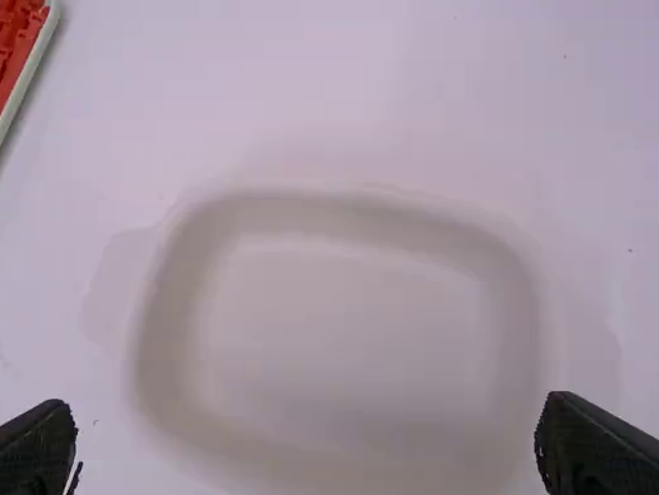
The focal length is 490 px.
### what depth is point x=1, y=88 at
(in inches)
12.3 in

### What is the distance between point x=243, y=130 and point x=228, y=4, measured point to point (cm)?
10.5 cm

